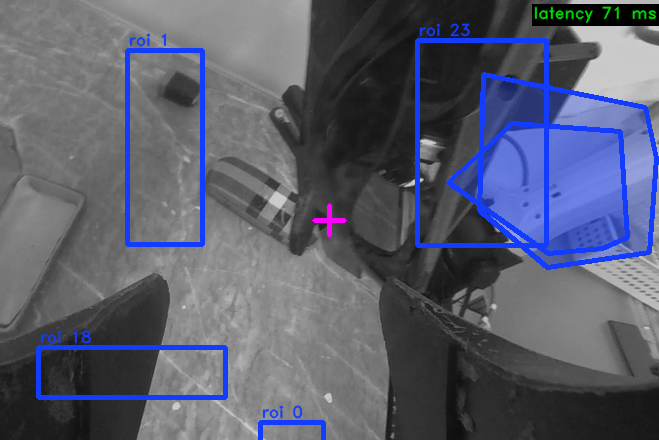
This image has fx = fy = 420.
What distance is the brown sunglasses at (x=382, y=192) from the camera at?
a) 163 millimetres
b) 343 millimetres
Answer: a
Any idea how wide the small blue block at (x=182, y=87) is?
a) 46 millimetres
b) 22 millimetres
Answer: a
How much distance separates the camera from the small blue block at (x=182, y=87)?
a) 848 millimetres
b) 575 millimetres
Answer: b
